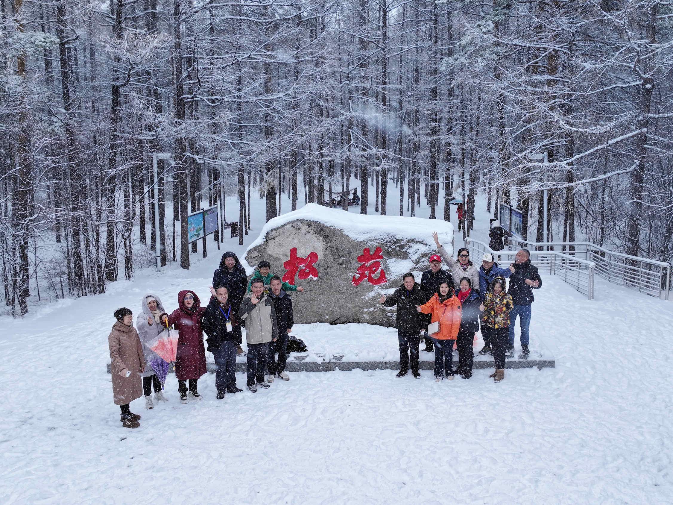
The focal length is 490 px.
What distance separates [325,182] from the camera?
2699 centimetres

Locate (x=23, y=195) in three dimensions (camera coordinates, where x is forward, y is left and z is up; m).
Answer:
(13.45, 8.17, 1.51)

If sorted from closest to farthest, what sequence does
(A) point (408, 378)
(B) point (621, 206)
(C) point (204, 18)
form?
(A) point (408, 378), (C) point (204, 18), (B) point (621, 206)

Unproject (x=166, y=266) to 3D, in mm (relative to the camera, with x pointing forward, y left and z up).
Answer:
(19093, 6420, -526)

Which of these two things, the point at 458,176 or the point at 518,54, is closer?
the point at 518,54

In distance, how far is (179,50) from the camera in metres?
16.6

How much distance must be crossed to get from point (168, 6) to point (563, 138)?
48.4 ft

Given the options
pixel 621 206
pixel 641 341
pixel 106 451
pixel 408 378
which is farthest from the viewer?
pixel 621 206

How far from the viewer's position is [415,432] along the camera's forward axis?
18.5ft

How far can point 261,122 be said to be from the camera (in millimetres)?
25608

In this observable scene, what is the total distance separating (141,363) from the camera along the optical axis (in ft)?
20.0

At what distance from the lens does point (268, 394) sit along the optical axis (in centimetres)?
686

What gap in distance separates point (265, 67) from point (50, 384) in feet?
60.2

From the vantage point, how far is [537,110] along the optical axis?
1379 cm

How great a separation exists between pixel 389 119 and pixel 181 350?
94.8ft

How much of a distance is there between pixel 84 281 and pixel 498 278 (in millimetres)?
12931

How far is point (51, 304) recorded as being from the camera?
42.5 feet

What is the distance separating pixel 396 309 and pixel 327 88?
13684mm

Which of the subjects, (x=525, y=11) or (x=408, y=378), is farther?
(x=525, y=11)

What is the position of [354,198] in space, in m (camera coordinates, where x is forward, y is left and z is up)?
(37.03, -1.43, 4.11)

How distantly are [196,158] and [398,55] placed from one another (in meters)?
18.0

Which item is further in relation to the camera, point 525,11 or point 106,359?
point 525,11

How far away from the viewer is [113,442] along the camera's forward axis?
5.67 m
